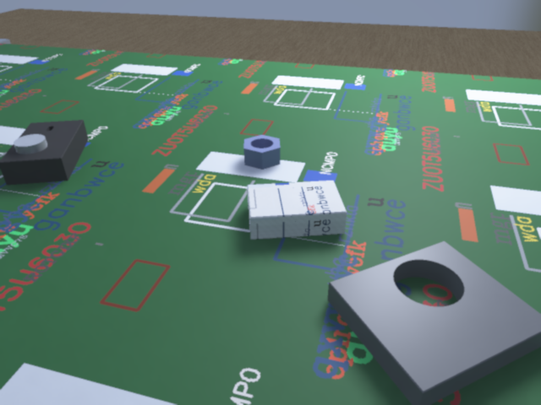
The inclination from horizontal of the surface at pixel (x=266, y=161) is 90°.
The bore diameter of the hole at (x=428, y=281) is 0.038 m.
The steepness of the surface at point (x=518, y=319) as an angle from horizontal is 0°.
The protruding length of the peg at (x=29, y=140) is 0.007 m.
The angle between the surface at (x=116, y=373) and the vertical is 90°.
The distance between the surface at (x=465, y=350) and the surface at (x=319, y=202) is 0.136 m.
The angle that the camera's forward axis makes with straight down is 57°.
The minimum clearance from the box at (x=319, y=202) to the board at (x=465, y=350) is 0.049 m.
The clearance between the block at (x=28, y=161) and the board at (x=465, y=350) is 0.251 m.
